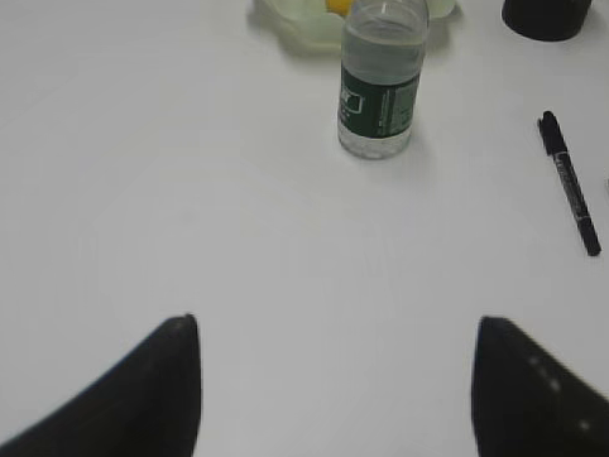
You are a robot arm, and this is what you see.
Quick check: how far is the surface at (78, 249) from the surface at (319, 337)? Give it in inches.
7.0 inches
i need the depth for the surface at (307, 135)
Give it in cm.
50.4 centimetres
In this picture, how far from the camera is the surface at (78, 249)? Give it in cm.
43.4 centimetres
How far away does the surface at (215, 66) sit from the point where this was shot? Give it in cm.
55.9 centimetres
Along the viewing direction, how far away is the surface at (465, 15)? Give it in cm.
61.1 centimetres
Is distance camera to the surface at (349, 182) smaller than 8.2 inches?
Nope
